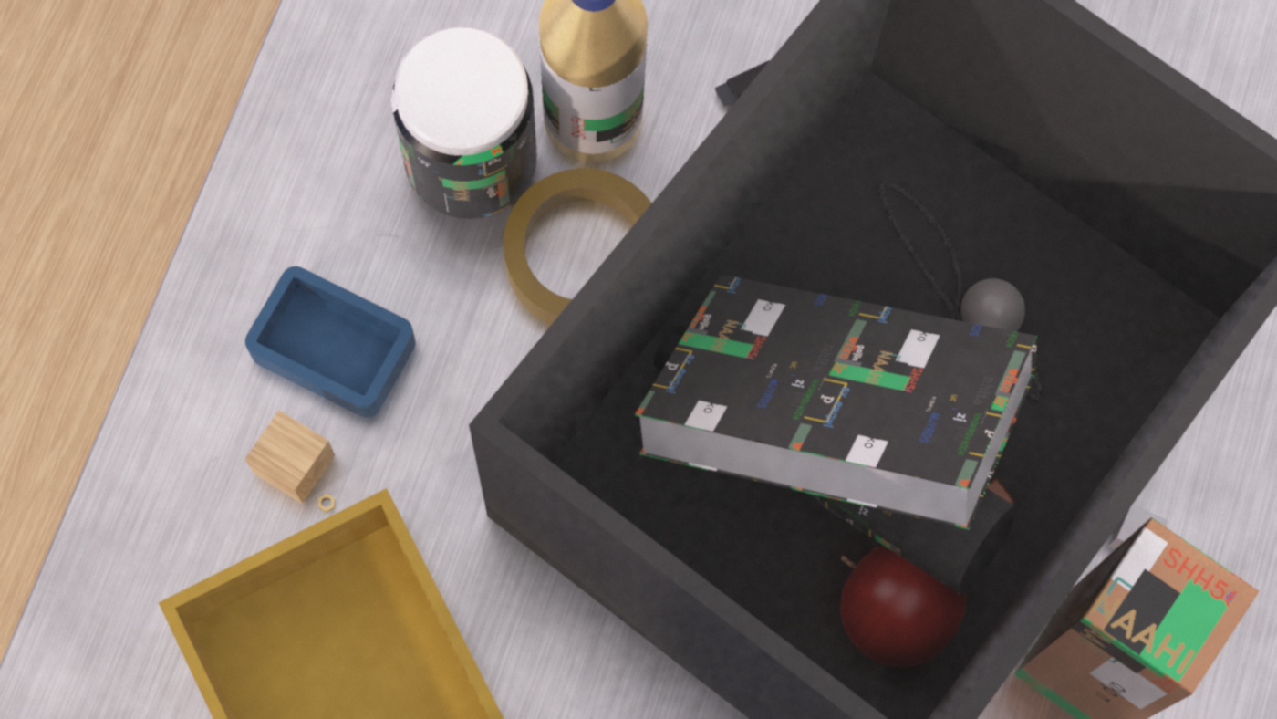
distance from the block seen at (290,456) to the jar seen at (465,122) is roughly 23 cm
From where the picture was taken, the ball seen at (993,305) is about 137 cm away.
The camera is separated from the surface at (585,188) by 141 cm.
From the viewpoint of this photo, the tray seen at (330,341) is 139 cm away.
The range from the camera to the block seen at (290,456) is 134 cm.
